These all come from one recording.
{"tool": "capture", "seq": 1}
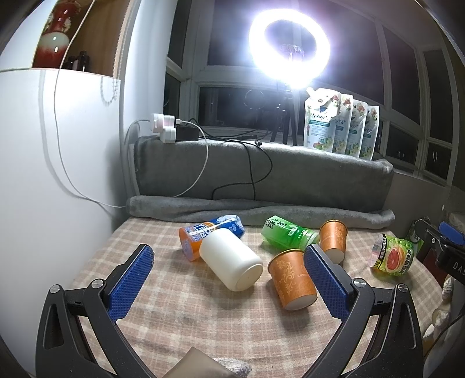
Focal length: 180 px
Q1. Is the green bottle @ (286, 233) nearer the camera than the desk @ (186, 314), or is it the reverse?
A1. The desk

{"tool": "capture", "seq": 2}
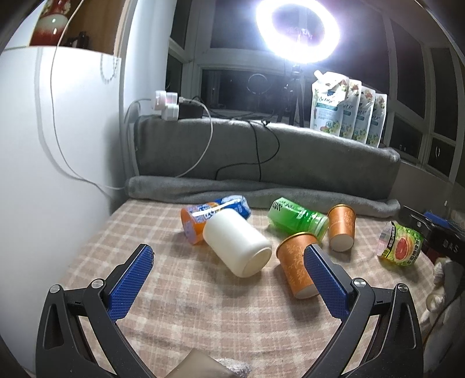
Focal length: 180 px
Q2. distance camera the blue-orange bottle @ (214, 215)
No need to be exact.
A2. 28cm

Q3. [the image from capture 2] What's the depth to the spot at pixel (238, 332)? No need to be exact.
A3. 17cm

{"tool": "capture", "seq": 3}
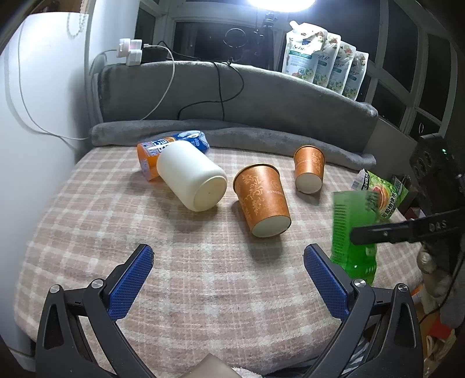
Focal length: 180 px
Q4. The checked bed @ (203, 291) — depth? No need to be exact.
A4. 17cm

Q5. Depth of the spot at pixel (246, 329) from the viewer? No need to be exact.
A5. 14cm

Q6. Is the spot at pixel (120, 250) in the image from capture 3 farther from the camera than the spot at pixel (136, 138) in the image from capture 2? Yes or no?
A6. No

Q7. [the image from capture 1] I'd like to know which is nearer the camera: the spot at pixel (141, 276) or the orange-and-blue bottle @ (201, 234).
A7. The spot at pixel (141, 276)

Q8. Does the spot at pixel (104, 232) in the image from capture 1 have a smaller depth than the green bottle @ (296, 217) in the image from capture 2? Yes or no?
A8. No

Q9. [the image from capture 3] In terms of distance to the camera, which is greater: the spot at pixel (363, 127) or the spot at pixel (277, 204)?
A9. The spot at pixel (363, 127)

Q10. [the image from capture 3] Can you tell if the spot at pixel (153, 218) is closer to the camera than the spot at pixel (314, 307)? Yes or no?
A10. No

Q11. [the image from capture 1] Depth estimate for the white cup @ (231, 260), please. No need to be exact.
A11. 25cm

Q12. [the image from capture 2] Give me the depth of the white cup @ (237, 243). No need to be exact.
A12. 24cm

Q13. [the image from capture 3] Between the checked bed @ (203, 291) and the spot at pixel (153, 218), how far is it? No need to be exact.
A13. 12cm

